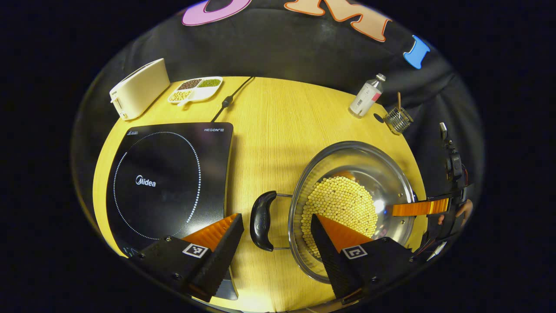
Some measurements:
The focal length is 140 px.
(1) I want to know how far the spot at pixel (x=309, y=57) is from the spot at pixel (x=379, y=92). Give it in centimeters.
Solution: about 24.9 cm
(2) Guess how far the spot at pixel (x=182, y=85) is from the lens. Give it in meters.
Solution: about 0.295 m
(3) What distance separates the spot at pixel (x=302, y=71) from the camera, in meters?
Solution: about 0.382 m
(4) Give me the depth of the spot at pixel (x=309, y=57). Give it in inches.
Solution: about 12.7 in
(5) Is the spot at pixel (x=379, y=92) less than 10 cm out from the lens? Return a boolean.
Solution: false
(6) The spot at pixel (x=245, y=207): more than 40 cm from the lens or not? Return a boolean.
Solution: false
